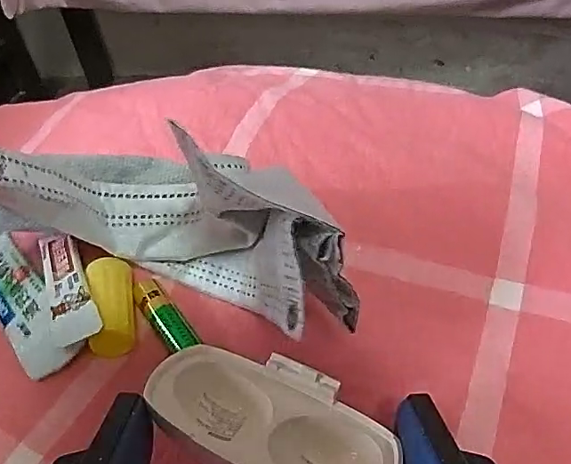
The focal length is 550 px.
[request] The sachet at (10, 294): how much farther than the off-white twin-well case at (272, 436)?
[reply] Roughly 5.1 centimeters.
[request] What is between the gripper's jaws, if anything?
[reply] An off-white case with two wells
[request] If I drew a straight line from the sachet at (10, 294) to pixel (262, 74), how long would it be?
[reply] Roughly 15.3 centimeters in a straight line.
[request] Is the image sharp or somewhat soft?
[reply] Somewhat soft
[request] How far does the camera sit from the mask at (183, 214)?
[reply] Its depth is about 16.8 centimeters.
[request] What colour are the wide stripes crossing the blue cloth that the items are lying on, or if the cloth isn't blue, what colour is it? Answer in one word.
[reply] Pink
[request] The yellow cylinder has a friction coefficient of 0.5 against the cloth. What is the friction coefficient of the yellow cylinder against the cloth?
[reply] The yellow cylinder's friction coefficient against the cloth is 0.5.
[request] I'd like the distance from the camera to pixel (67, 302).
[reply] Roughly 15.4 centimeters from the viewpoint.
